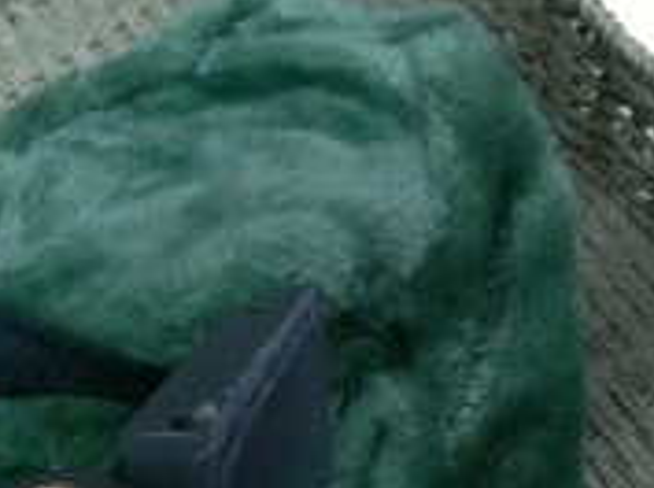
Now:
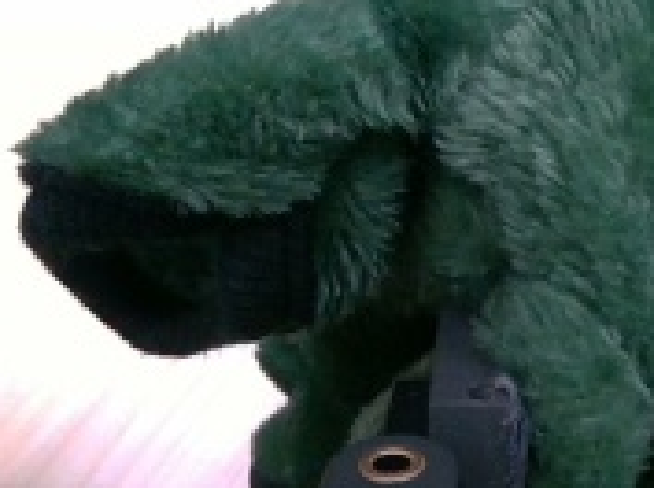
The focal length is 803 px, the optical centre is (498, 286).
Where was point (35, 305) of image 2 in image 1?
out of view
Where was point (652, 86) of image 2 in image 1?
moved
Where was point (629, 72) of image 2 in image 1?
moved
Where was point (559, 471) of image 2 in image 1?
moved
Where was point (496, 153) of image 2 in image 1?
moved
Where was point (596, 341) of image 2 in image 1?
moved
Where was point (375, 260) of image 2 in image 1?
moved
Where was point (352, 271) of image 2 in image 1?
moved
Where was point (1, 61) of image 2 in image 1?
out of view
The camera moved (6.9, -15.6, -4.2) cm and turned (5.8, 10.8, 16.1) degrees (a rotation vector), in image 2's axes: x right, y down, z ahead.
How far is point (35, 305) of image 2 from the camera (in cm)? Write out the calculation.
In image 1: out of view, so can't triangulate
Estimated depth ≈ 34.8 cm
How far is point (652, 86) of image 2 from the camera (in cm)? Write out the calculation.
In image 1: it moved, so can't triangulate
Estimated depth ≈ 8.4 cm
